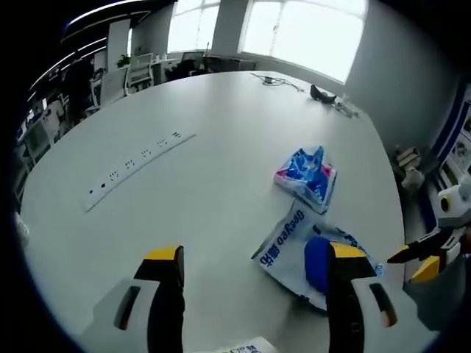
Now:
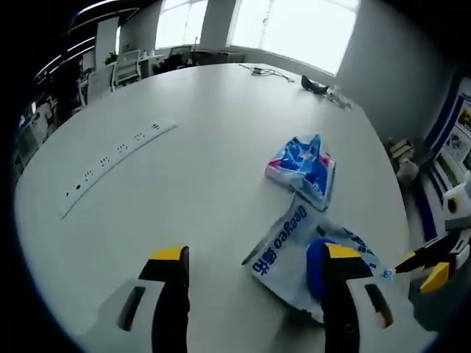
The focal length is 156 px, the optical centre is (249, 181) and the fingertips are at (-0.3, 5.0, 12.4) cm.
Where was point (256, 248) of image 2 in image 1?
[262, 245]
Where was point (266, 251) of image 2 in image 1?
[270, 247]
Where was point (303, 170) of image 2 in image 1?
[306, 179]
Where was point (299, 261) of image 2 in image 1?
[300, 256]
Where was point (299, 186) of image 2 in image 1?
[302, 192]
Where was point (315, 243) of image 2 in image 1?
[313, 241]
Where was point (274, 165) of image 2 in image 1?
[281, 175]
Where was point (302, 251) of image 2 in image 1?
[301, 247]
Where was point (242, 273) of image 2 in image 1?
[251, 266]
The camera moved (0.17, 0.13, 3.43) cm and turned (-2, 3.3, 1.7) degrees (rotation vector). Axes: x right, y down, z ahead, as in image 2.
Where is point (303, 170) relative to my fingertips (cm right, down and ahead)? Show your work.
Match in image 1: (306, 179)
Lens distortion: small
Corrected for the turn = (306, 179) rotated by (2, -3.3, -1.7) degrees = (296, 172)
Parallax in x = 296 - 303 = -7 px, too small to triangulate
Estimated depth: about 22.2 cm
Right of the camera: about 8.0 cm
Down from the camera: about -1.6 cm
From the fingertips = (right, down, depth) - fingertips = (8.0, -1.6, 22.2) - (-0.3, 5.0, 12.4) = (8.3, -6.6, 9.8) cm
Is that point where the fingertips would close? no
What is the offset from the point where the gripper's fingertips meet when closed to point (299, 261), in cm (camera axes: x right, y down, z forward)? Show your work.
Match in image 1: (300, 256)
Lens distortion: large, but it has little effect on this depth
Corrected for the turn = (300, 256) rotated by (2, -3.3, -1.7) degrees = (292, 247)
Parallax in y = 247 - 261 = -14 px
Pixels from centre = 247 - 181 = 66 px
Depth = (focal length * move down - pixels from centre * move ahead) / parallax = (156 * 0.13 - 66 * 3.43) / (-14) = (20.28 - 226.38) / (-14) = -206.1 / (-14) = 14.7 cm
Right of the camera: about 5.5 cm
Down from the camera: about 8.7 cm
From the fingertips = (right, down, depth) - fingertips = (5.5, 8.7, 14.7) - (-0.3, 5.0, 12.4) = (5.8, 3.7, 2.3) cm
Is that point where the fingertips would close? no
